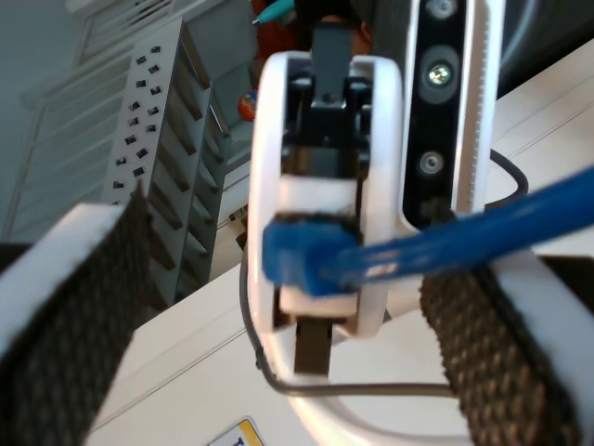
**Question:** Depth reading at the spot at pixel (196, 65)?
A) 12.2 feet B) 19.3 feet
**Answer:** A) 12.2 feet

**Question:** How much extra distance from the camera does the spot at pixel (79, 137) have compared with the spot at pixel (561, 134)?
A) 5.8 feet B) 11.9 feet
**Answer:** A) 5.8 feet

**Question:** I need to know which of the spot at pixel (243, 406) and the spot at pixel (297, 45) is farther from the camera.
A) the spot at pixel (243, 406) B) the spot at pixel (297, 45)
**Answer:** B) the spot at pixel (297, 45)

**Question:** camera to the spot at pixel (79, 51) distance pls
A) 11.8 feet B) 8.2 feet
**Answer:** A) 11.8 feet

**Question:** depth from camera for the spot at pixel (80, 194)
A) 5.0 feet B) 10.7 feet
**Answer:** B) 10.7 feet

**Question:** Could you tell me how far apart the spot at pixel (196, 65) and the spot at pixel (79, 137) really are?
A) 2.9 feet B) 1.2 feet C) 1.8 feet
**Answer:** A) 2.9 feet

